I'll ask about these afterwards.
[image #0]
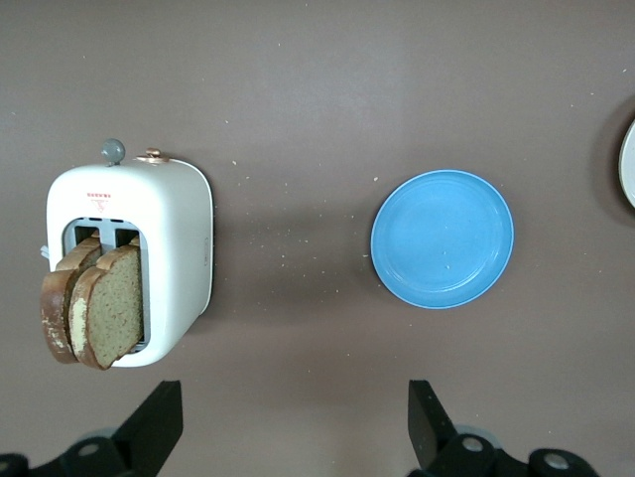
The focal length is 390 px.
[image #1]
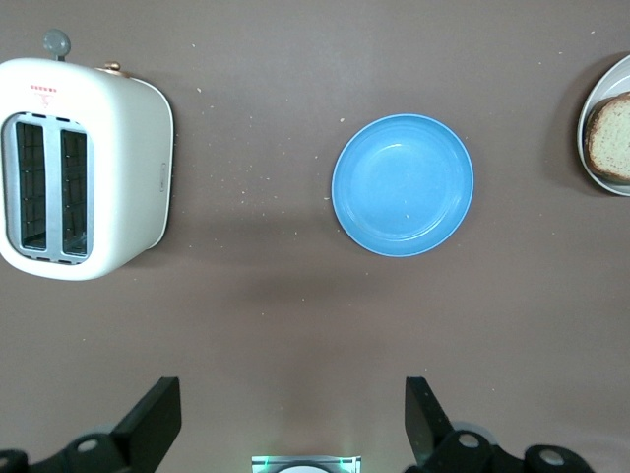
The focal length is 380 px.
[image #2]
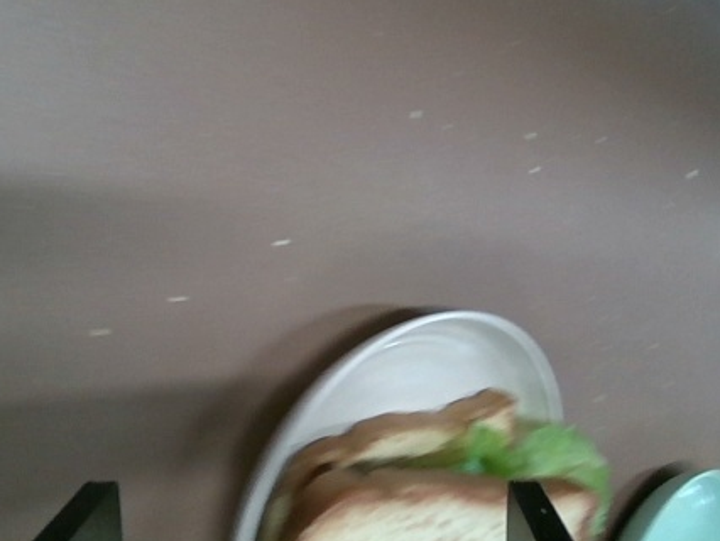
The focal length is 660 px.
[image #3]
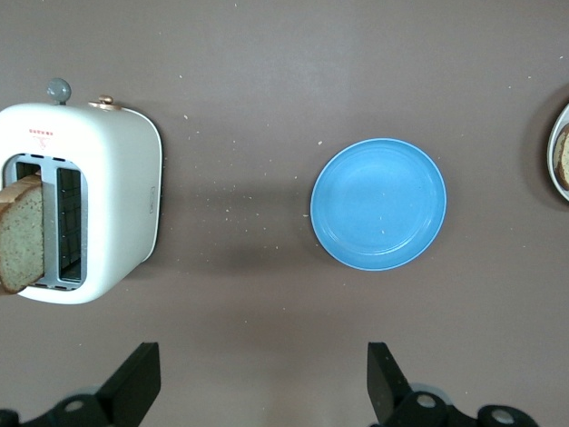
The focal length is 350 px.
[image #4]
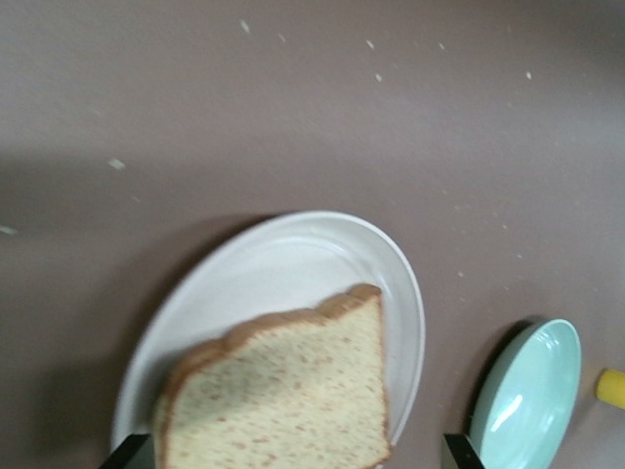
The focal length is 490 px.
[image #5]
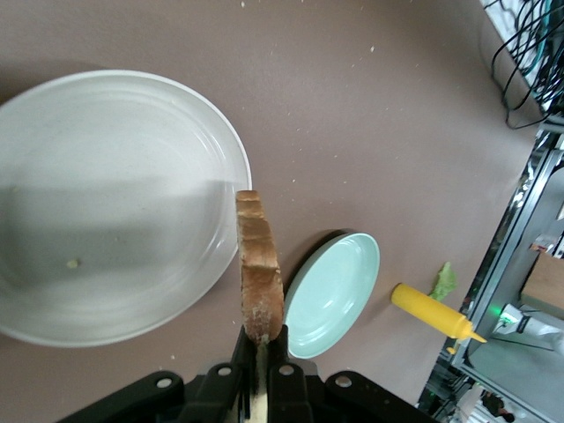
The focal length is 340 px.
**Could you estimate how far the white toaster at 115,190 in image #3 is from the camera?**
Approximately 38.5 centimeters

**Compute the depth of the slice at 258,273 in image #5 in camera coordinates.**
Approximately 13.5 centimeters

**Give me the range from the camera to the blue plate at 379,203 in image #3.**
Approximately 52.9 centimeters

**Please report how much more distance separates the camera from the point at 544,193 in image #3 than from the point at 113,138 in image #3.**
Approximately 14.7 centimeters

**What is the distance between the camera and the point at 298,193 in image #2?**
Approximately 27.0 centimeters

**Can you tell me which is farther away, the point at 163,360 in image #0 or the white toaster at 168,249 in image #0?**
The point at 163,360 in image #0

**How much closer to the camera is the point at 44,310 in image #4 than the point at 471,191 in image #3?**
33.2 centimeters

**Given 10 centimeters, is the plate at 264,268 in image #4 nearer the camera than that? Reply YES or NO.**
NO

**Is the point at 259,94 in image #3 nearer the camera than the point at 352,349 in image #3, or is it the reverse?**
The point at 259,94 in image #3

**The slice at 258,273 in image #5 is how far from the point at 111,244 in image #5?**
Approximately 16.9 centimeters

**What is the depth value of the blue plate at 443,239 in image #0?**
Approximately 54.9 centimeters

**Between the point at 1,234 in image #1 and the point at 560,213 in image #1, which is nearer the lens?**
The point at 1,234 in image #1

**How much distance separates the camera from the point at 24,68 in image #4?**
Approximately 18.3 centimeters

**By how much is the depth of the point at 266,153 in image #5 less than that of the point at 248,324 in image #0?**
25.0 centimeters

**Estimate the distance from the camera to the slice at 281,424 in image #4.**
Approximately 26.0 centimeters

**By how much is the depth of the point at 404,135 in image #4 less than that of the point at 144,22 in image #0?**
17.0 centimeters

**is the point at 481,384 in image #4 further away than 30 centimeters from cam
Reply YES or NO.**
YES

